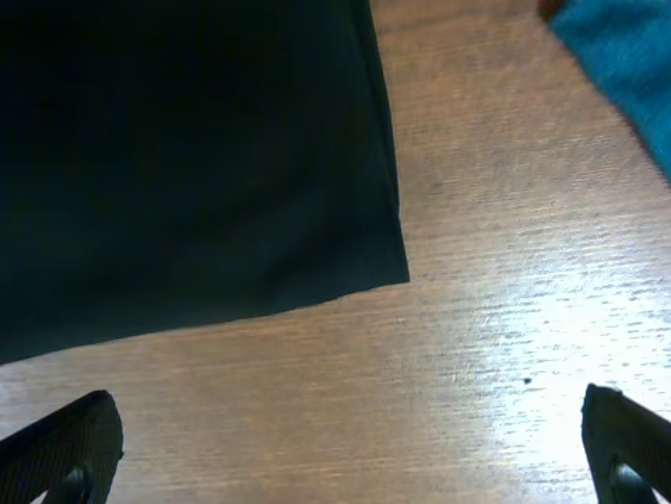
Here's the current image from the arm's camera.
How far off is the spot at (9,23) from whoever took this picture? 16.0 cm
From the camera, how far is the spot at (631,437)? 7.9 cm
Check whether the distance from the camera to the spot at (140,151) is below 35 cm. Yes
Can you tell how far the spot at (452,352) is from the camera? 18.9 cm
